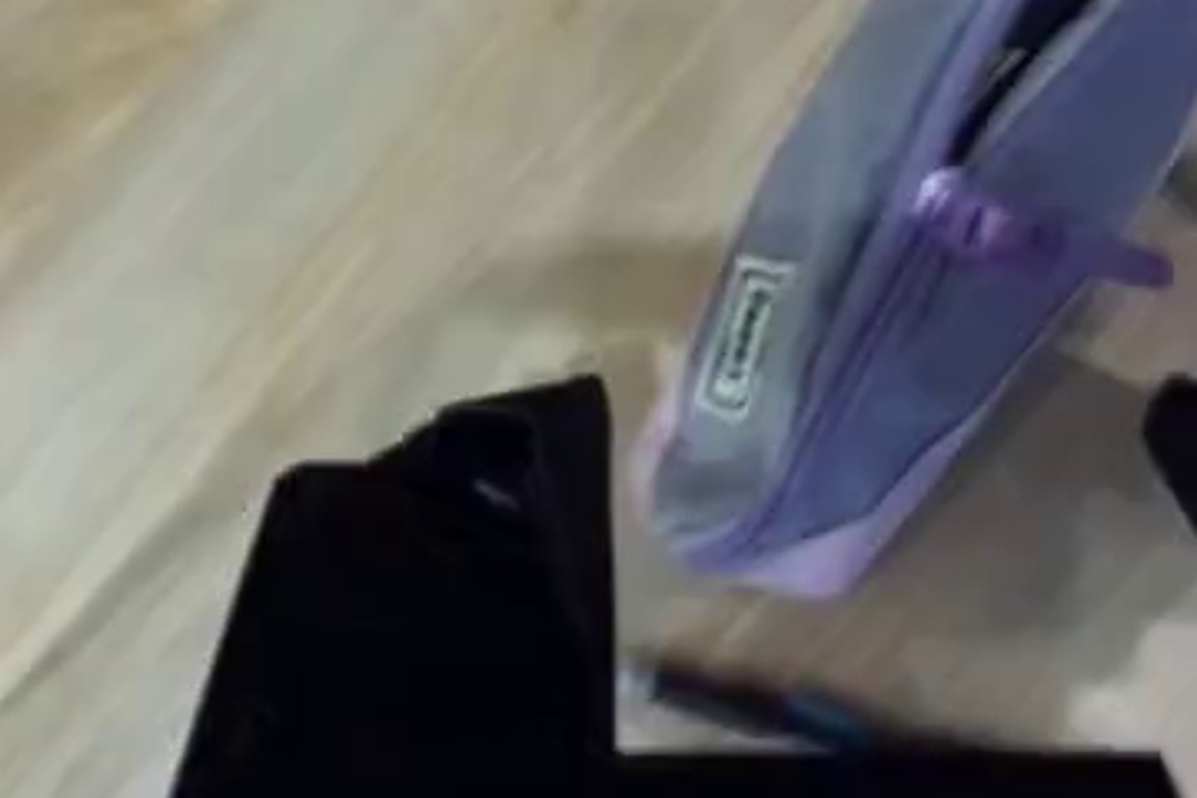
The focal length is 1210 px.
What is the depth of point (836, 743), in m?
0.337
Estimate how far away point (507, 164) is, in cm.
36.0
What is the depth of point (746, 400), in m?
0.281
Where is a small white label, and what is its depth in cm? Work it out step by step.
Pixel: (729, 377)
Opposite edges: (719, 413), (766, 261)
Apparent size = √((766 - 719)² + (413 - 261)²) = 159 px
Physical size ≈ 3.8 cm
Depth = focal length × physical size / apparent size = 1210 × 3.8 / 159 = 28.9 cm
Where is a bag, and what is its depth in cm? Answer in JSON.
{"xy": [982, 144], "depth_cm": 24.6}
